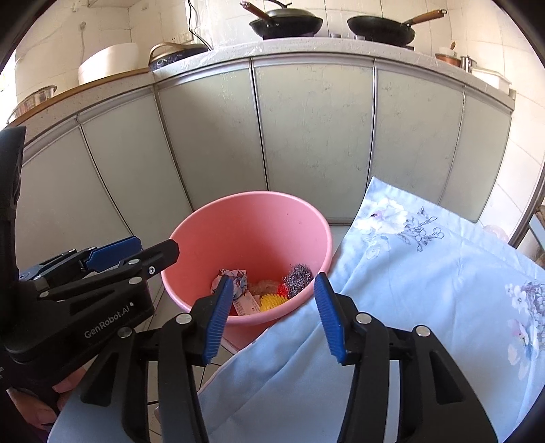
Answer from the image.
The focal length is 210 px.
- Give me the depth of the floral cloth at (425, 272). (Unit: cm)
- approximately 20.2 cm
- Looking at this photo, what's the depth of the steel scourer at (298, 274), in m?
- approximately 0.346 m
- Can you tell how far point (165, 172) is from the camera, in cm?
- approximately 73.1 cm
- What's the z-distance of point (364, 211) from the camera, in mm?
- approximately 295 mm
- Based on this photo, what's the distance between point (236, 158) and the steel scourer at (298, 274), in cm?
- approximately 56.7 cm
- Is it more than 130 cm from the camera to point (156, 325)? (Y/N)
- N
